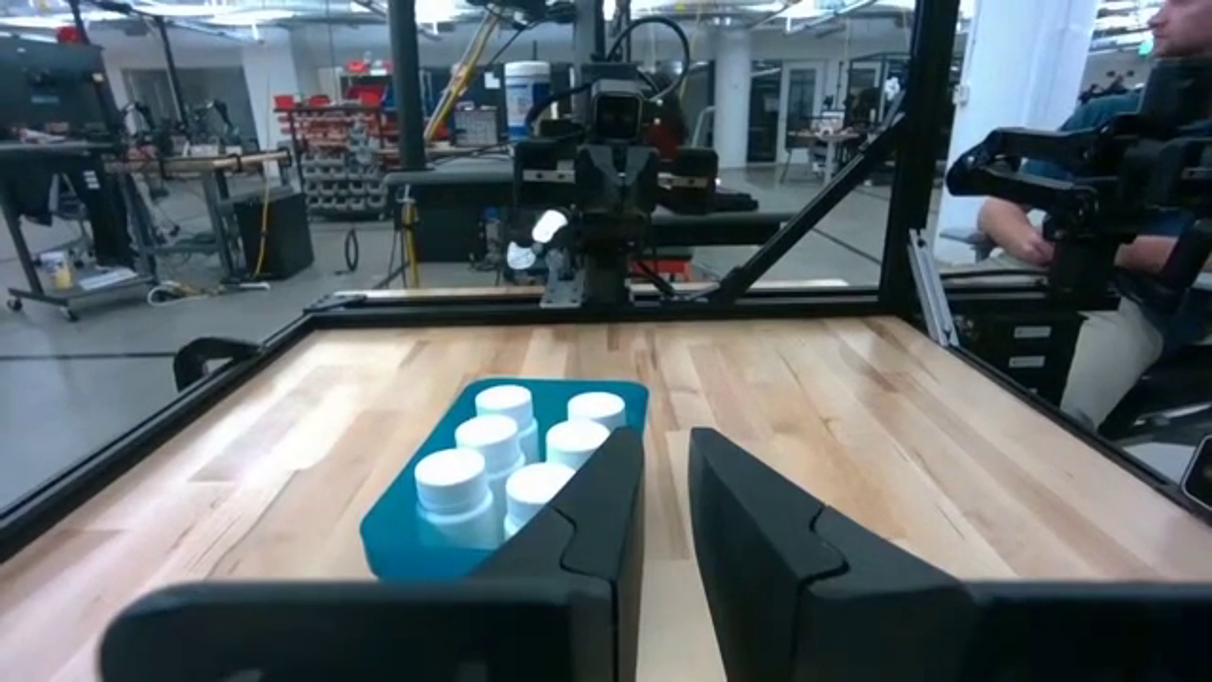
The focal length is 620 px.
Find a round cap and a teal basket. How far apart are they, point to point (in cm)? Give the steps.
Round cap: pixel (451, 482), depth ~ 31.1 cm
Teal basket: pixel (406, 559), depth ~ 30.3 cm
Gap across the image ~ 4.2 cm
Depth gap = 31.1 - 30.3 = 0.8 cm
Distance = sqrt(gap across the image**2 + depth gap**2) = sqrt(4.2**2 + 0.8**2) = 4.3 cm
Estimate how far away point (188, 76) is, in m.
4.219
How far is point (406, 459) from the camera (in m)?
0.477
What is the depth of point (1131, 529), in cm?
37.9
